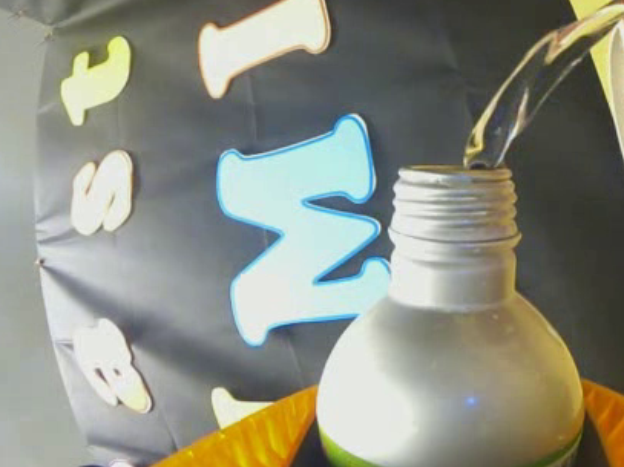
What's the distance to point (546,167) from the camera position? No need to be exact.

~56 centimeters

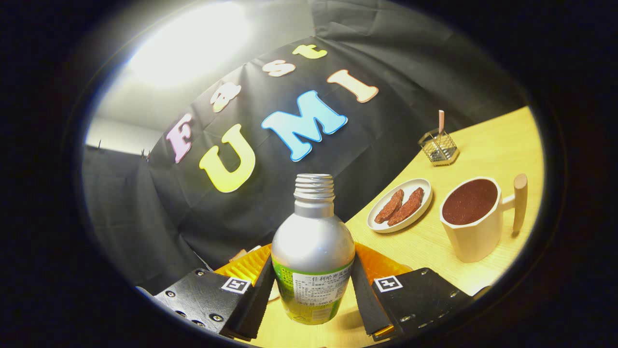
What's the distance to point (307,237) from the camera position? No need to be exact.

~9 centimeters

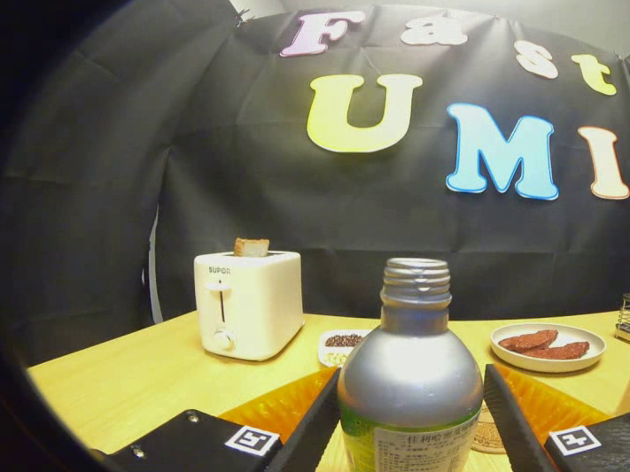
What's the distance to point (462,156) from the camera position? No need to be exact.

~62 centimeters

